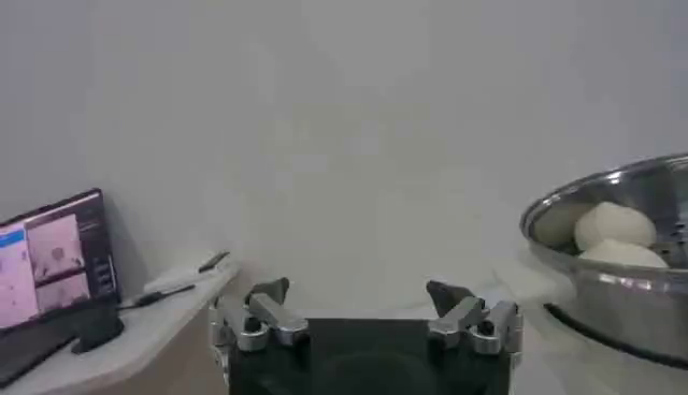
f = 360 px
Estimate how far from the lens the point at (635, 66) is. 59.8 cm
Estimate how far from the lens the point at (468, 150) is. 68.8 cm
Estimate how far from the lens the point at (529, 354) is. 49.8 cm
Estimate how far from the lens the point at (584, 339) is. 30.0 cm
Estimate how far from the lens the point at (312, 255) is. 77.0 cm
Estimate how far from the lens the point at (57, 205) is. 81.2 cm
